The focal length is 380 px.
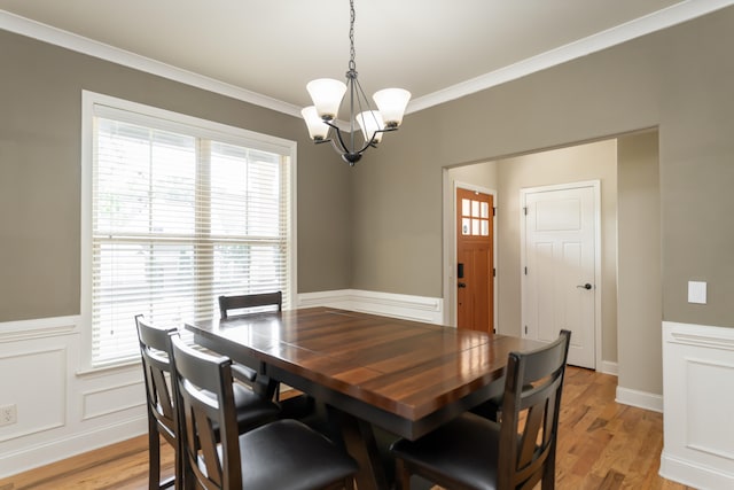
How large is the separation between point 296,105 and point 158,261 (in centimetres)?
185

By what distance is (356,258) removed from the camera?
13.3 feet

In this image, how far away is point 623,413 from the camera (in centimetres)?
302

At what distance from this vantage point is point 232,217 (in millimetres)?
3227

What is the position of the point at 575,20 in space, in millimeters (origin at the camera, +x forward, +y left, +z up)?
(2256, -1247, 1347)

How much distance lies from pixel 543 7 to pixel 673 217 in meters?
1.42

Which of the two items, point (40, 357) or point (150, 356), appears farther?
point (40, 357)

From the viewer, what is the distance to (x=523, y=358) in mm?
1105

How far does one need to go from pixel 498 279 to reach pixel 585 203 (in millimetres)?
1363

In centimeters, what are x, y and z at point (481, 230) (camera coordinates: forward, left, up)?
(466, -141, 18)

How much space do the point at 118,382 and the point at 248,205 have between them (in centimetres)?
163

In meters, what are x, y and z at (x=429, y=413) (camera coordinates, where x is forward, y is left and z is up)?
(1.06, -0.18, -0.47)

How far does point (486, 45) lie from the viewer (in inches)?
99.3

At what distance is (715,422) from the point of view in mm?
2049

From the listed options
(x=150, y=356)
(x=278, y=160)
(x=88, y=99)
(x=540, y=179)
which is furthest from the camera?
(x=540, y=179)

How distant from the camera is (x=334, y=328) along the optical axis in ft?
6.70

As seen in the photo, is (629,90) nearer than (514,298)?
Yes

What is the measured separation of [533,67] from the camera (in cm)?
272

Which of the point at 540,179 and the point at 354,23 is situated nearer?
the point at 354,23

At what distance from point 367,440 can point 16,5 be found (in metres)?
2.99

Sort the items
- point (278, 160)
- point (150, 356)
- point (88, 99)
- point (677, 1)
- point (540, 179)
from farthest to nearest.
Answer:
point (540, 179) → point (278, 160) → point (88, 99) → point (677, 1) → point (150, 356)

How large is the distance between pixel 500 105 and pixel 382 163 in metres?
1.27

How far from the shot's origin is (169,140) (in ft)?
9.43
